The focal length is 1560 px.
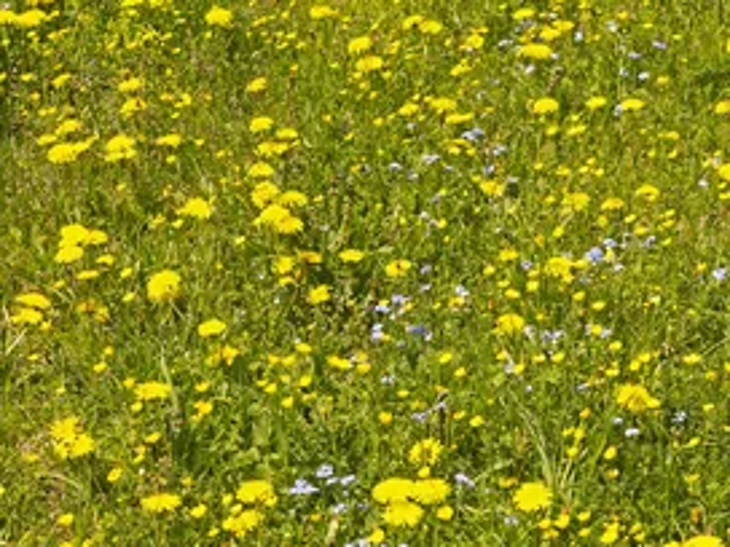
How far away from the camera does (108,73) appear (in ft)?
20.5

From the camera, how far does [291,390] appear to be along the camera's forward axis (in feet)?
14.9

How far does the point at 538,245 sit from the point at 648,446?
40.7 inches

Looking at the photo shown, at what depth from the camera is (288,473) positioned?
4.27 metres

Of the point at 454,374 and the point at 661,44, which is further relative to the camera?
the point at 661,44

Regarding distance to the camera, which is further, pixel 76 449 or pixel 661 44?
pixel 661 44

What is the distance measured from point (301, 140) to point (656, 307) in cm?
154

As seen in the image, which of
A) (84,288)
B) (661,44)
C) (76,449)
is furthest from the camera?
(661,44)

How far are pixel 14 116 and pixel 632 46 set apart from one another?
8.12 feet

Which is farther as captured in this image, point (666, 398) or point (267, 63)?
point (267, 63)

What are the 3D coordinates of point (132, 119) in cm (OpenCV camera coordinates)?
(-89, -59, 595)

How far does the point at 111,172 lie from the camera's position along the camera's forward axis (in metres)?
5.68

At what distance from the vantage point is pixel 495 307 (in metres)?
4.92

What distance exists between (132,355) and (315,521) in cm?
95

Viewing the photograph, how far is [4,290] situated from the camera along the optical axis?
519 cm

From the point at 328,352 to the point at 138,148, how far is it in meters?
1.43

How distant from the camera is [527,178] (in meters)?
5.61

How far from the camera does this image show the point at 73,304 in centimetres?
499

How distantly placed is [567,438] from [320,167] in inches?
65.1

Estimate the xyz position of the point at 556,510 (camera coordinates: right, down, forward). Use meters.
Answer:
(0.51, 0.63, 4.13)

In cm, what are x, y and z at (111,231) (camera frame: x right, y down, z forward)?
(-88, -15, 540)

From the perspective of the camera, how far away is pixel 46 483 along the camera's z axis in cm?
441

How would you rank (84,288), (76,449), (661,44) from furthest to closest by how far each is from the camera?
(661,44), (84,288), (76,449)
